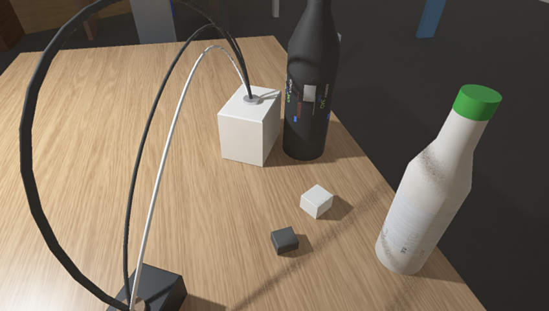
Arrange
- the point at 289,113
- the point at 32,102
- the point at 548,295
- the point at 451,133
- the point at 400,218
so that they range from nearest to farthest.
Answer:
the point at 32,102, the point at 451,133, the point at 400,218, the point at 289,113, the point at 548,295

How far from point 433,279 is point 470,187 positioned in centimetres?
14.3

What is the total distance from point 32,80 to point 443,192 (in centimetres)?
32.8

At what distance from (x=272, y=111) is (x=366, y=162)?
7.35 inches

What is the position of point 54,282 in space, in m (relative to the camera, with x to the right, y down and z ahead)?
(-0.255, 0.146, 0.356)

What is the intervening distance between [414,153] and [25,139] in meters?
1.605

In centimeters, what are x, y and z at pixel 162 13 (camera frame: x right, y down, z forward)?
(-49.8, -63.4, 137.5)

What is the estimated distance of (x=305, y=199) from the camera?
0.432m

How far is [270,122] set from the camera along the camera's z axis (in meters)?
0.503

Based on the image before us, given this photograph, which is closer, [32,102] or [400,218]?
[32,102]

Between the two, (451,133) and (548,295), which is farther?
(548,295)

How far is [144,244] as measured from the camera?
25.3 cm

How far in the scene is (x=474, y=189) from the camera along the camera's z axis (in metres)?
1.363

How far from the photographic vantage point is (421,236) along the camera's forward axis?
32.6 cm

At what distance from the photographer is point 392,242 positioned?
0.357m

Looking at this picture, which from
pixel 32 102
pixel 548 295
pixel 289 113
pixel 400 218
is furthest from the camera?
pixel 548 295

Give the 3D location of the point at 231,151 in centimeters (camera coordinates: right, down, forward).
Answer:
(-7.2, -0.6, 51.4)

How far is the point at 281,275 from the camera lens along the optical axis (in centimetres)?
37.0

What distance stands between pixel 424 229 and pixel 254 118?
0.271m

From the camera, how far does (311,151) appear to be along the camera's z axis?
0.520 meters

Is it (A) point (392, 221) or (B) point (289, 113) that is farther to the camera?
(B) point (289, 113)

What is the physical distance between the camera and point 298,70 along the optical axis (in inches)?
17.03

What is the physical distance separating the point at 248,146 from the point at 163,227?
17.4 centimetres
